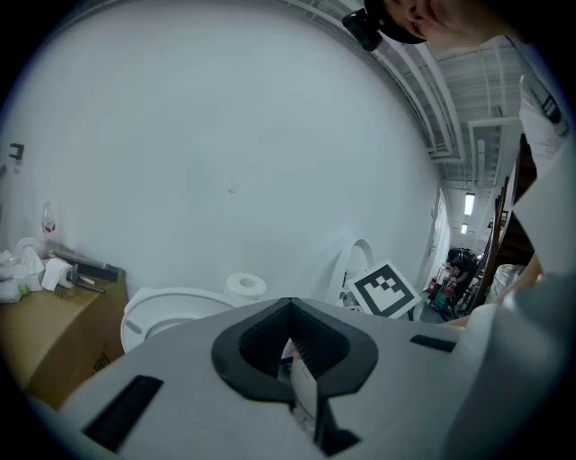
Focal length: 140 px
distance camera to point (398, 163):
845 mm.
distance camera to point (411, 224):
1100 mm.
distance camera to point (345, 251):
614 mm.
